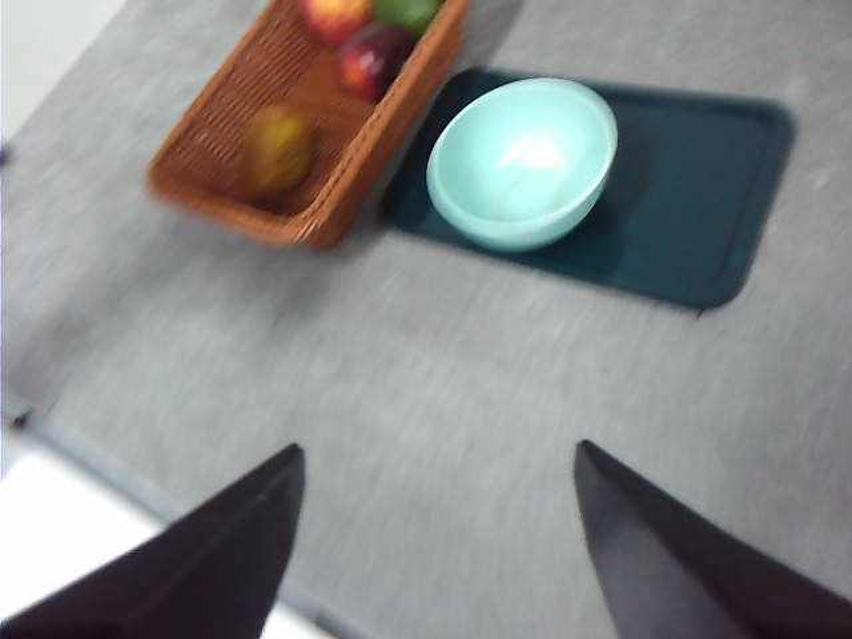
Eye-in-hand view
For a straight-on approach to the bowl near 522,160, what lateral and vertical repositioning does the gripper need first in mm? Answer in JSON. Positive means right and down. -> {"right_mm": 64, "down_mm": -20}
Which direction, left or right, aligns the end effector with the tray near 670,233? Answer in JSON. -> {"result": "right"}
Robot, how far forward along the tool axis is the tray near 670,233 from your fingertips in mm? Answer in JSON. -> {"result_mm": 284}
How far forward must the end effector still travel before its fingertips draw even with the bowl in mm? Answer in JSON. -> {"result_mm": 354}
